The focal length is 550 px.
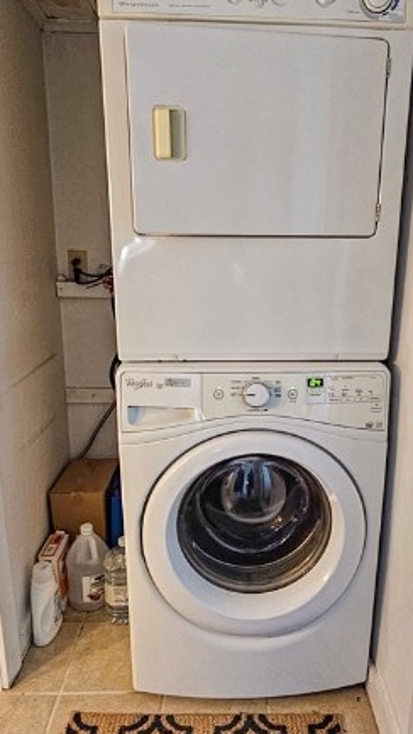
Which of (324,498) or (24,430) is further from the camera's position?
(24,430)

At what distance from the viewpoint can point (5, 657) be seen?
5.44 ft

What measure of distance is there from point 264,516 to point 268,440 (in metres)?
0.36

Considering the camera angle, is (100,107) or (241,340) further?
(100,107)

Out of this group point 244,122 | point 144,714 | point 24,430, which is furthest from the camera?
point 24,430

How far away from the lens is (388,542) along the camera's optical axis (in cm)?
149

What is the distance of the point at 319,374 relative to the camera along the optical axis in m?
1.40

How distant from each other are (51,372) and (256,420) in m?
1.15

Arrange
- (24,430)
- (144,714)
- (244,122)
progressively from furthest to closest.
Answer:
1. (24,430)
2. (144,714)
3. (244,122)

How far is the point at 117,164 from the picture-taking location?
1332 mm

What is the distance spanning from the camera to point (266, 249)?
53.8 inches

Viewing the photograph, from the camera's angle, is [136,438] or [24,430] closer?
[136,438]

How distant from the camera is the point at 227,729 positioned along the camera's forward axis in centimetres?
152

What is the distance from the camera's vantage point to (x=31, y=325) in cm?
201

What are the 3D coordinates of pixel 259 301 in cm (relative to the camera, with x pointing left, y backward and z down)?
(-14, -140, -16)

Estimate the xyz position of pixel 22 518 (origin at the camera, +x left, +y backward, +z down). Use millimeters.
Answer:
(603, -1844, 505)

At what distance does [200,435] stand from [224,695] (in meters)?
0.80

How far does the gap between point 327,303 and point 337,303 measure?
0.03 metres

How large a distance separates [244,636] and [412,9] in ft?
5.39

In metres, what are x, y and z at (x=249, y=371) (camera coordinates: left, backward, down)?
(-0.12, -1.41, 0.01)

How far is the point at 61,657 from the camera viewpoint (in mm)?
1802

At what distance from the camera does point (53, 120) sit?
2268 mm

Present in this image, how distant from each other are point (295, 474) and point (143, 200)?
32.8 inches
